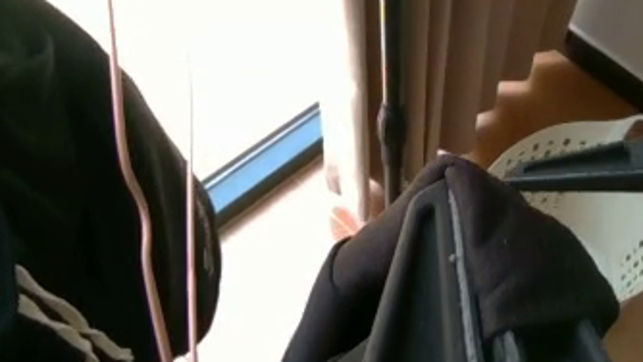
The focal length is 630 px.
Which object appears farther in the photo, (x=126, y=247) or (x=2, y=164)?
(x=126, y=247)

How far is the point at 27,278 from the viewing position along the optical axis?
438mm

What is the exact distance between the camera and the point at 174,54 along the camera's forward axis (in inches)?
52.34

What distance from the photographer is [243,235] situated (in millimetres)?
1591

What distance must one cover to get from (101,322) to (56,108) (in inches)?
7.15

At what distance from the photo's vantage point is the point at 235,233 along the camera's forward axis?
1.589 meters

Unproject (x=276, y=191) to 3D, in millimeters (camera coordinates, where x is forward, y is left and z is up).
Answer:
(1656, 110, -29)

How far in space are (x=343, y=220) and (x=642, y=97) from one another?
0.888 metres

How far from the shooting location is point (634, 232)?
1274mm

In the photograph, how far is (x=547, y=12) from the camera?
1.610 metres

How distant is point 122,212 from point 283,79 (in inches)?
39.60

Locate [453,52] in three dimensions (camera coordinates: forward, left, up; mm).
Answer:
(1308, -276, 266)

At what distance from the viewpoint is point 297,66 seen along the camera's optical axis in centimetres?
158.0

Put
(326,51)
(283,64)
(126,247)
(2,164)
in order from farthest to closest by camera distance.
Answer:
(283,64) → (326,51) → (126,247) → (2,164)

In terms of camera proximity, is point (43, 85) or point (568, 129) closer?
point (43, 85)

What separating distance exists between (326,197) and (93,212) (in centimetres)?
106.6

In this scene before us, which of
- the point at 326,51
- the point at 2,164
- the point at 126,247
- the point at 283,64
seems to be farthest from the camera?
the point at 283,64

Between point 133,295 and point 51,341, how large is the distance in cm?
16.6

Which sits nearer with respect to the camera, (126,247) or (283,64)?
(126,247)

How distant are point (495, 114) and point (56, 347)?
145.7 centimetres

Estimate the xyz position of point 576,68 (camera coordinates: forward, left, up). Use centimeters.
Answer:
(180.1, -75.4, 33.6)

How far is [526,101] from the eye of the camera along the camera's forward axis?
1745 mm

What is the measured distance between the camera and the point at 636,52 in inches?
62.88
